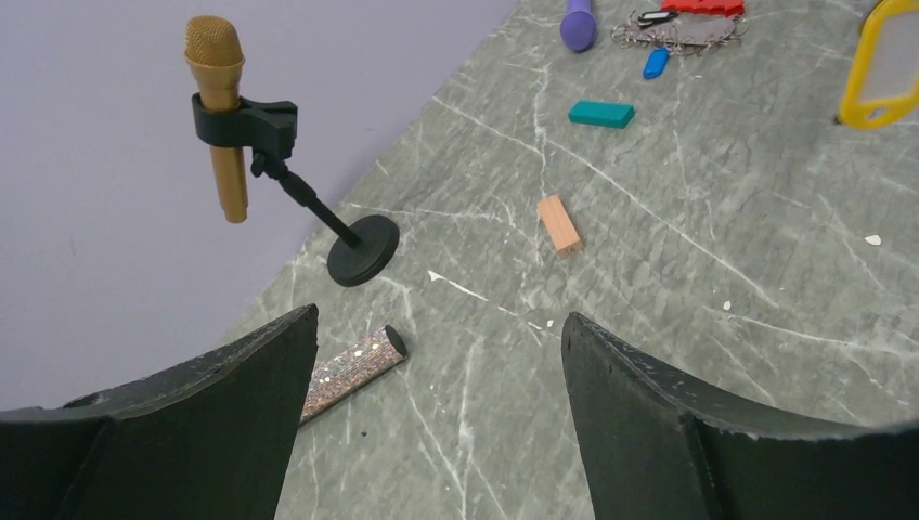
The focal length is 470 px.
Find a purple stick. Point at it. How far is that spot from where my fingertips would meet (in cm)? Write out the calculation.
Where the fingertips would meet: pixel (439, 318), depth ≈ 14.9 cm
Purple stick: pixel (579, 22), depth ≈ 62.7 cm
Ahead = object depth − fingertip depth = 62.7 − 14.9 = 47.8 cm
Right of the fingertips ≈ 16.9 cm
Down from the fingertips ≈ -34.2 cm
Distance = √(ahead² + right² + down²) = √(47.8² + 16.9² + (-34.2)²) = 61.2 cm
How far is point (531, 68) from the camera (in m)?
0.695
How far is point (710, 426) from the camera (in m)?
0.063
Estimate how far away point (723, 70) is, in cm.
49.9
